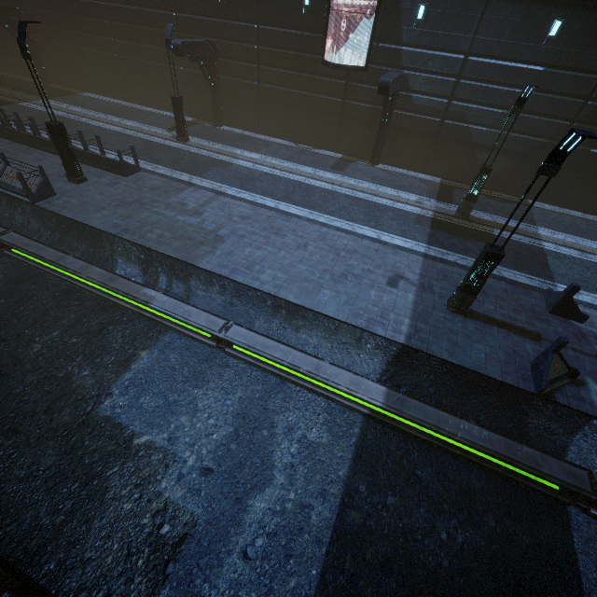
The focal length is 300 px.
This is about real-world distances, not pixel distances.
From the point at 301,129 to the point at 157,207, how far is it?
12469 millimetres

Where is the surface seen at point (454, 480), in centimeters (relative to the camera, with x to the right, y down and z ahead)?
(385, 450, 736)

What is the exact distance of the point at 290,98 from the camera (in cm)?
1950

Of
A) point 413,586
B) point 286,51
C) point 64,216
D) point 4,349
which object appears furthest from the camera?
point 286,51

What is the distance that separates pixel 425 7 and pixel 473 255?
12596 mm

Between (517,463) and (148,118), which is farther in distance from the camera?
(148,118)

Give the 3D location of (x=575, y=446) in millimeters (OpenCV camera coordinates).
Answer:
(7347, 3928, 7930)

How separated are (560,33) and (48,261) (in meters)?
23.5

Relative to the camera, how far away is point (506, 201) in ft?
56.5

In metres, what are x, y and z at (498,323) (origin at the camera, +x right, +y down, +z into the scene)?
(6.66, 0.82, 9.94)

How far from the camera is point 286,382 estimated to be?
348 inches

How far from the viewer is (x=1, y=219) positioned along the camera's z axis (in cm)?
1293

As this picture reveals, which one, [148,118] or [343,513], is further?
[148,118]

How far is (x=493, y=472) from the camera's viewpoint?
24.7ft

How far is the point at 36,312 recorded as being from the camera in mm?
9867

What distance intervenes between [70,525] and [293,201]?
44.8ft

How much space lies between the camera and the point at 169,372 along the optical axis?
28.7 feet

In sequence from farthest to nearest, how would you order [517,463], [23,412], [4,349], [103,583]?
1. [4,349]
2. [23,412]
3. [517,463]
4. [103,583]

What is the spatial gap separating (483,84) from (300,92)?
406 inches

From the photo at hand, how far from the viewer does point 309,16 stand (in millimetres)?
16719

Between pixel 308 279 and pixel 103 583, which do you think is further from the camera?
pixel 308 279

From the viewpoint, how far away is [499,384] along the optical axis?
838 cm

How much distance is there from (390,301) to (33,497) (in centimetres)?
1045
